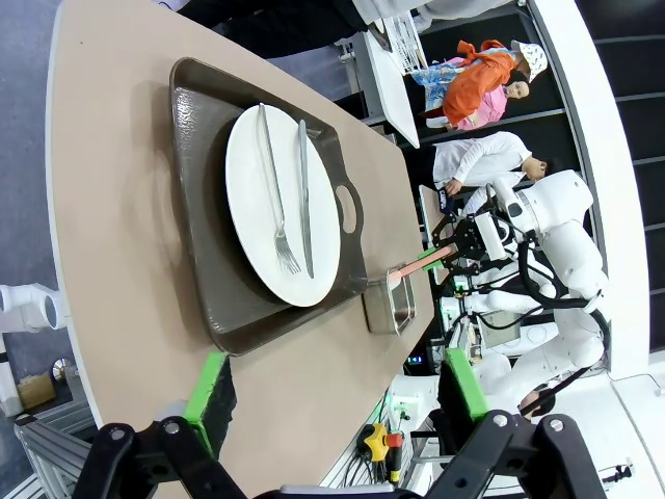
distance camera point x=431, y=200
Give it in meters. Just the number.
2.472
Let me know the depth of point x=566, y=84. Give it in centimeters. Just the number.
335.5
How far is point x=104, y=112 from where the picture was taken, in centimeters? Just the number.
25.3
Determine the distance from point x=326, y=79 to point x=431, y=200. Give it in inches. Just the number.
59.3
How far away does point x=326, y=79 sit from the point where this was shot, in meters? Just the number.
3.082
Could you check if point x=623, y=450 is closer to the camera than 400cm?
Yes.
